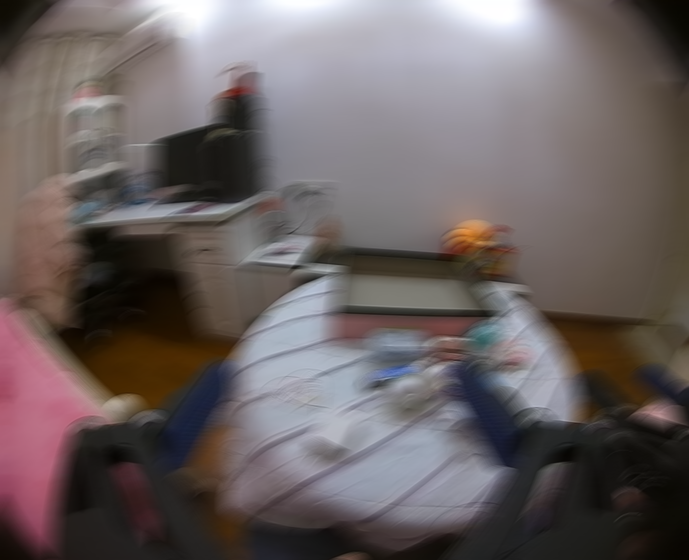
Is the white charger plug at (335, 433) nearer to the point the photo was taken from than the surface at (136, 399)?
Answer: yes
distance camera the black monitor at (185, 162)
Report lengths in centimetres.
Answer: 132.0 centimeters
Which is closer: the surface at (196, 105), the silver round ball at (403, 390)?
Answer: the silver round ball at (403, 390)
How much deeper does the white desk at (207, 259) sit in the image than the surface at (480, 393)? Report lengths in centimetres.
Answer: 109.0 centimeters
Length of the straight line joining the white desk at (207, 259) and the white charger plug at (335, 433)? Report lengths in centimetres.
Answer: 115.0 centimeters
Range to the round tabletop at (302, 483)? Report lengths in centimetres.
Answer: 21.4 centimeters
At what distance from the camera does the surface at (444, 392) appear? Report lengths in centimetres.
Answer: 30.5 centimeters
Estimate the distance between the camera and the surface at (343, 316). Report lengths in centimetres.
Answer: 39.3 centimeters
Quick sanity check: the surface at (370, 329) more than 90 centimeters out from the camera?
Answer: no
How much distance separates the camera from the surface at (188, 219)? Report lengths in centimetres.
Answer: 108.7 centimeters
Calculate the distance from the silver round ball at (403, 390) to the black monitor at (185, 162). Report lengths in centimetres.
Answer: 169.5 centimeters
